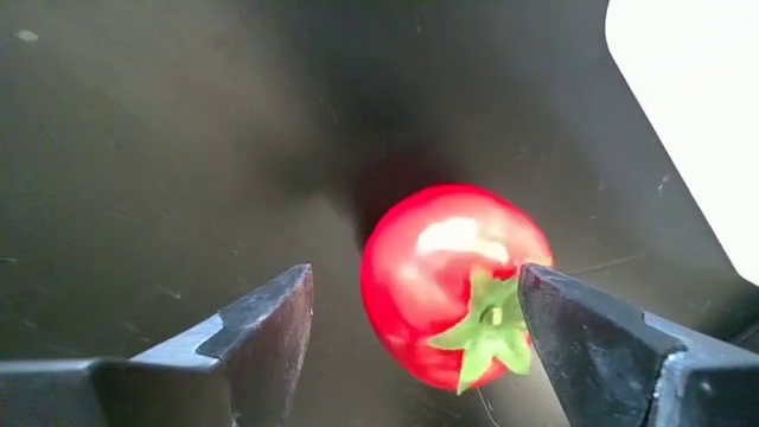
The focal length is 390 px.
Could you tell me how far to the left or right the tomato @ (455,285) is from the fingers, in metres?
0.01 metres right

